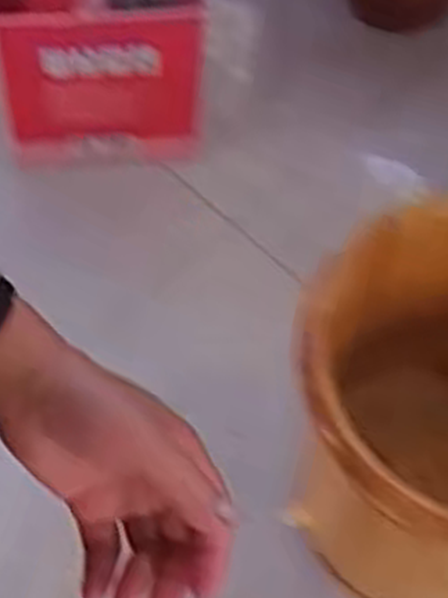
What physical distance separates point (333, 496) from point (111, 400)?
737 millimetres

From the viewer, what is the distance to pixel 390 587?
3.884 feet

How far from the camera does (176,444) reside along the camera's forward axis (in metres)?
0.480

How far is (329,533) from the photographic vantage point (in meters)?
1.197

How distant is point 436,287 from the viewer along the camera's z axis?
3.741 ft

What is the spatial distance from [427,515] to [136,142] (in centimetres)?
78.6

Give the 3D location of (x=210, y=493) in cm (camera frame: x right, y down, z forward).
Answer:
(-0.6, 8.5, 47.1)

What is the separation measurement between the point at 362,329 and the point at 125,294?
36.1 centimetres

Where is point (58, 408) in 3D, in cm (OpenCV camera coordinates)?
(-7.3, 4.9, 48.0)

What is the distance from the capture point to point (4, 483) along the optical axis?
1179mm

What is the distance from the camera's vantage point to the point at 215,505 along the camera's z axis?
1.544ft

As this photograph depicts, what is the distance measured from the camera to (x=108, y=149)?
1.530 metres

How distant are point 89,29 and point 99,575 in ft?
3.227

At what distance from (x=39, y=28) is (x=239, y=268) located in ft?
1.293

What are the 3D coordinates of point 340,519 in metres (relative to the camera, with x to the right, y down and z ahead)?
(0.127, 0.241, 1.183)

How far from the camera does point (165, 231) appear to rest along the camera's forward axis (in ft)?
5.033

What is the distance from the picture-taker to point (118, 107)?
4.835ft
